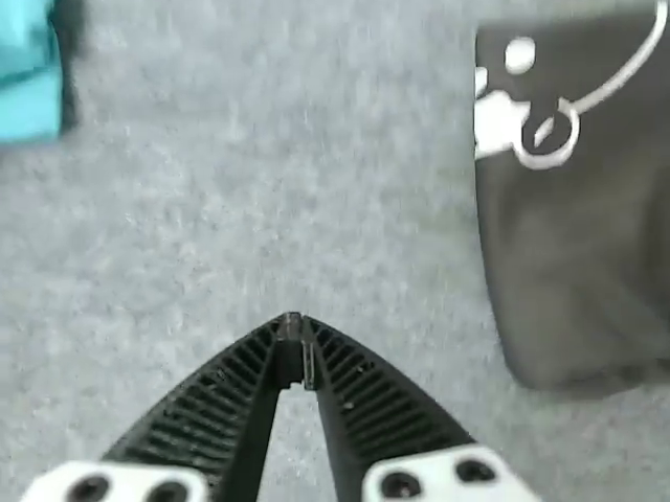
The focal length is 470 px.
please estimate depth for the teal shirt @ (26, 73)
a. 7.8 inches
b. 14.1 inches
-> a
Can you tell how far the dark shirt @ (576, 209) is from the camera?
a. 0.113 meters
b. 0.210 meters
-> b
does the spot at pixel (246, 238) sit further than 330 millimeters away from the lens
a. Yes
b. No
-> b
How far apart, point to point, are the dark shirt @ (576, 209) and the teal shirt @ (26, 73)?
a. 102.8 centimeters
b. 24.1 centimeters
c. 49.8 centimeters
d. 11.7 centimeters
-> b
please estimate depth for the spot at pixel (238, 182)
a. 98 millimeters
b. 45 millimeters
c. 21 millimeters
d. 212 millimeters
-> d
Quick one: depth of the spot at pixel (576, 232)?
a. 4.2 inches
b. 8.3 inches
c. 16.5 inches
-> b
